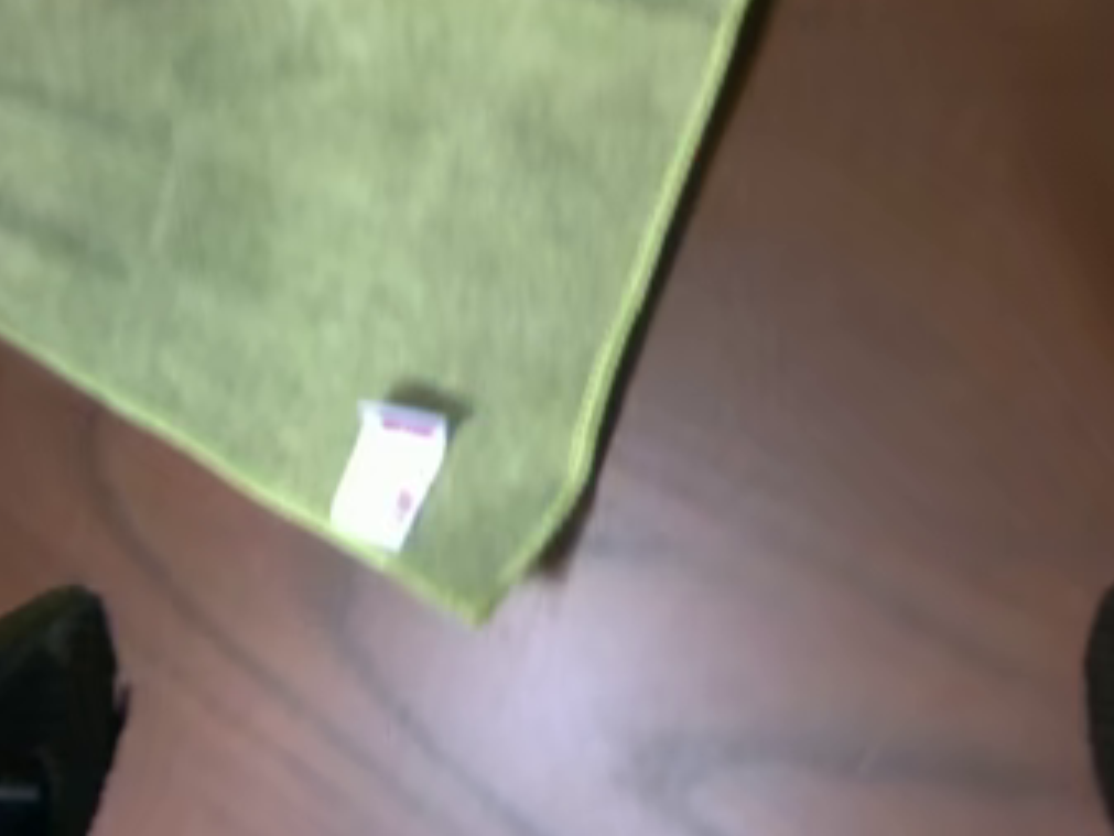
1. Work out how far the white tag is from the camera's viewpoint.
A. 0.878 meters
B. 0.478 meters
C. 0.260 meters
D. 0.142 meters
C.
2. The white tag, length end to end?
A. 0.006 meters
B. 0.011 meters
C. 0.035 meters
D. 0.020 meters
C.
